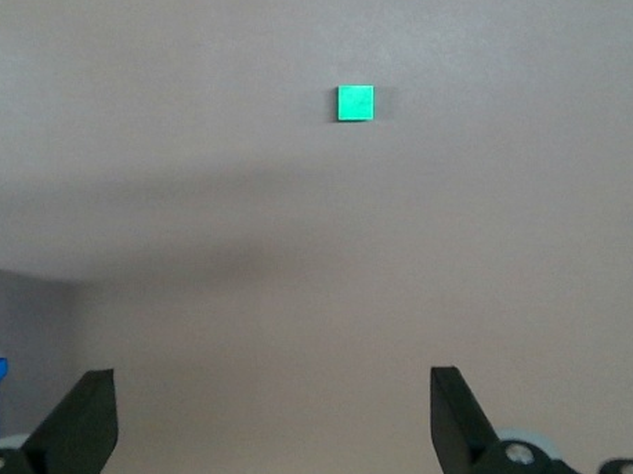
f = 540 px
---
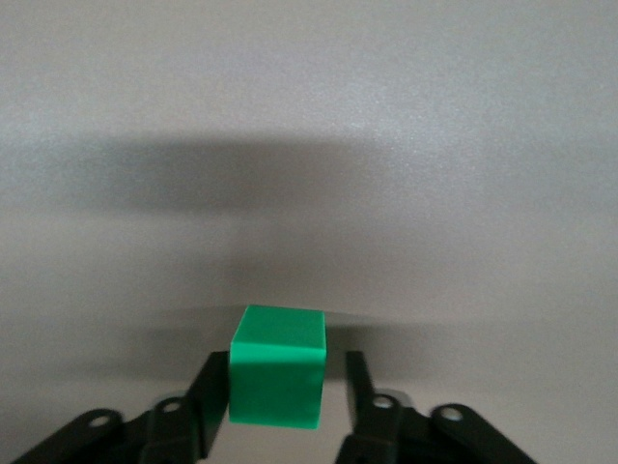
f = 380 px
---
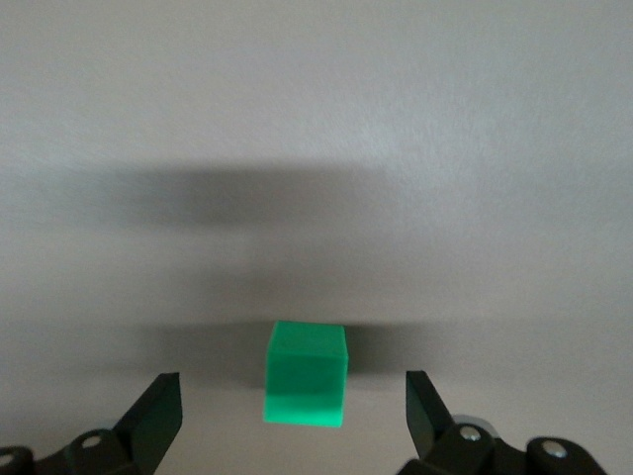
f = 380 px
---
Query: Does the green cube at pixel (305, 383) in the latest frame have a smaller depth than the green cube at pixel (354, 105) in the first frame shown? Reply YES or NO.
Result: YES
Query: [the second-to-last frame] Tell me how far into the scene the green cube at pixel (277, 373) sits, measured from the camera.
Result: approx. 0.135 m
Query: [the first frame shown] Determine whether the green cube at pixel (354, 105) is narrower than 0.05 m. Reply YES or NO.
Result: YES
